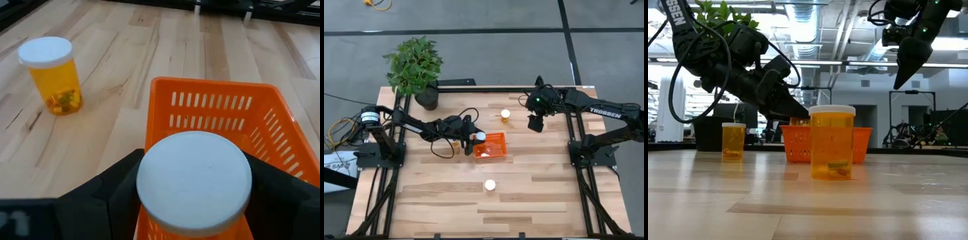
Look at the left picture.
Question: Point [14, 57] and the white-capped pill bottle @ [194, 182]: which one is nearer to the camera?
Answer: the white-capped pill bottle @ [194, 182]

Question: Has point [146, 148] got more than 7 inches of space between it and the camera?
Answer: no

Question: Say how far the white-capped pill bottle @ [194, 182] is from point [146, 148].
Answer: ~6.0 centimeters

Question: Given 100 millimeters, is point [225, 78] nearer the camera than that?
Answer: no

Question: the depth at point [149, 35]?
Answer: ~36.8 centimeters

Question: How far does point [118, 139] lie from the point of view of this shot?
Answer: ~21.2 centimeters

